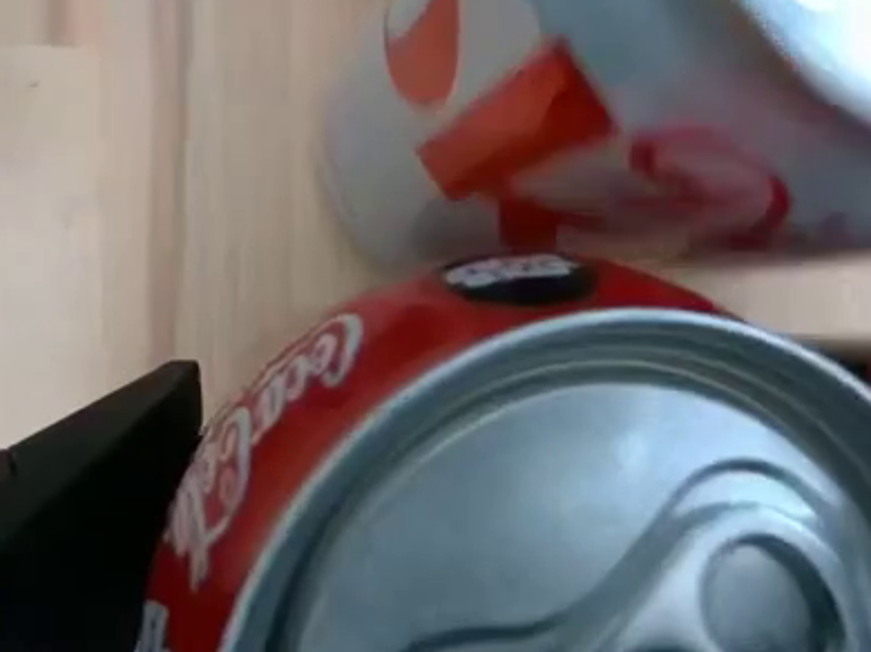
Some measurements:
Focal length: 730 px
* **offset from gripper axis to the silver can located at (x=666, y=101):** right by 0.6 inches, up by 1.8 inches
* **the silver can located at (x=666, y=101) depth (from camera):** 2.5 inches
